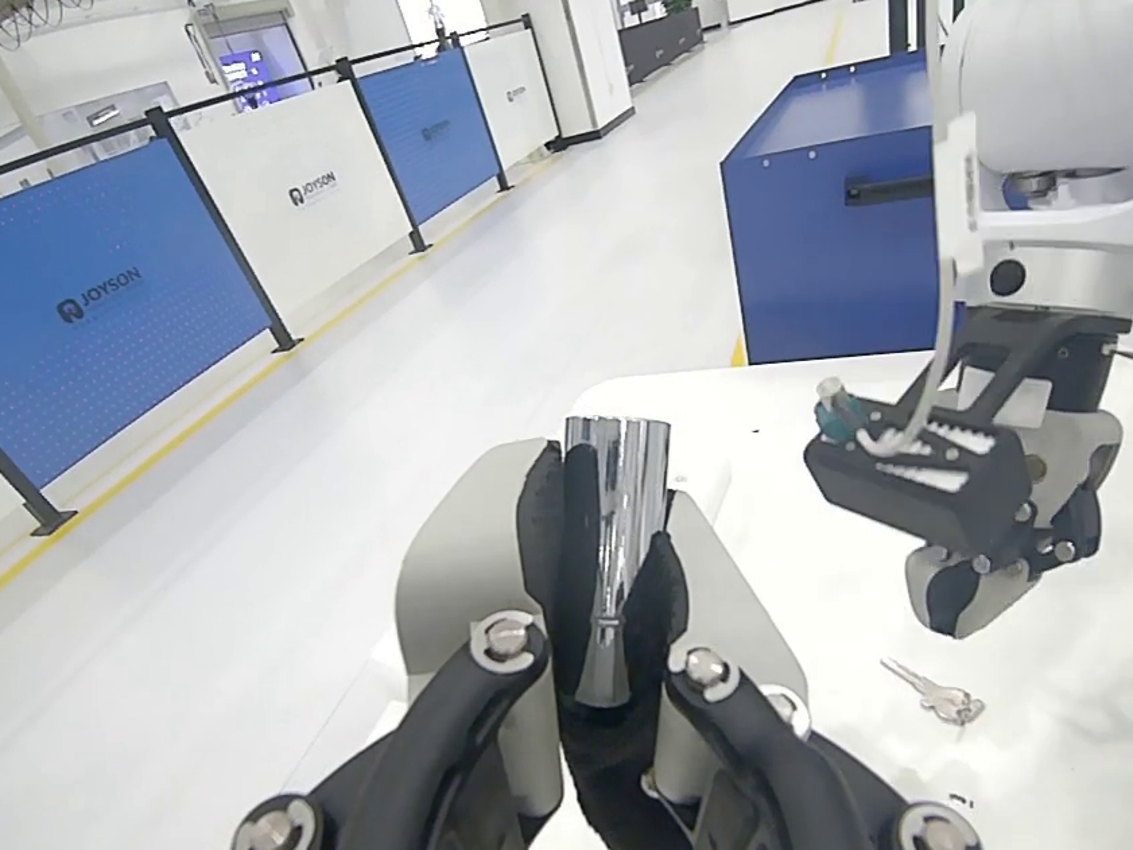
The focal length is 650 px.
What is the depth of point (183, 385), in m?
2.966
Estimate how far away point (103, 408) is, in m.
2.649
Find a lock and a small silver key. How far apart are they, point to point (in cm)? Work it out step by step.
Lock: pixel (623, 481), depth ≈ 11.0 cm
Small silver key: pixel (936, 698), depth ≈ 38.1 cm
Difference across the image ≈ 22.8 cm
Depth difference = 38.1 - 11.0 = 27.1 cm
Distance = √(difference across the image² + depth difference²) = √(22.8² + 27.1²) = 35.4 cm
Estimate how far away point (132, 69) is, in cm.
523.3
